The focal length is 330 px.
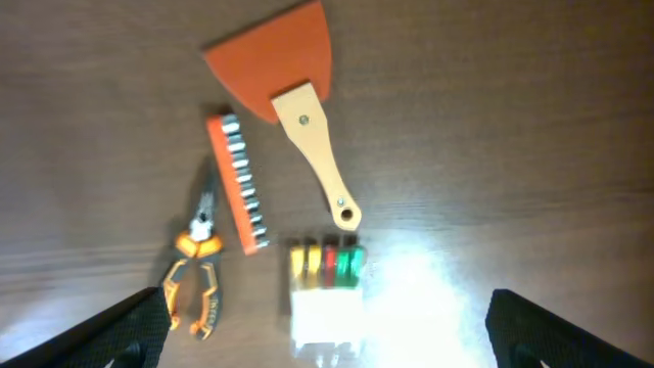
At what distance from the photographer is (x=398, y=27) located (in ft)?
0.878

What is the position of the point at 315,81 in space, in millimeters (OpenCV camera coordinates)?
(-7, -80, 260)

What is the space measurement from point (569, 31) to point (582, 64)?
0.033 meters

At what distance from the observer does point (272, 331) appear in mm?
332

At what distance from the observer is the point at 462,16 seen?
0.888ft

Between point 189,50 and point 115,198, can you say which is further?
point 115,198

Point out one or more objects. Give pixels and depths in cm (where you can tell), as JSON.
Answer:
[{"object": "orange scraper", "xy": [296, 71], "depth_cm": 25.8}, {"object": "small clear case", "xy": [326, 296]}]

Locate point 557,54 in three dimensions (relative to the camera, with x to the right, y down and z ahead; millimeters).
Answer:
(204, -112, 287)

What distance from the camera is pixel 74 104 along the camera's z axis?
0.258m

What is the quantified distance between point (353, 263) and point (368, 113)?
5.22 inches

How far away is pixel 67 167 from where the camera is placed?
269 mm

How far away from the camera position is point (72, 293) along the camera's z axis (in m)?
0.299

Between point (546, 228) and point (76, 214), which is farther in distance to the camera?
point (546, 228)

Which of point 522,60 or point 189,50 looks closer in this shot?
point 189,50

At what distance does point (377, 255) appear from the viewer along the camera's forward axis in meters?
0.321

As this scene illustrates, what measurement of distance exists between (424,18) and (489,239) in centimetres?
21.7

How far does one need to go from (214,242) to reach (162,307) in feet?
0.641

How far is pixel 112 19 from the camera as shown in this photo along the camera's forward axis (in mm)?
245
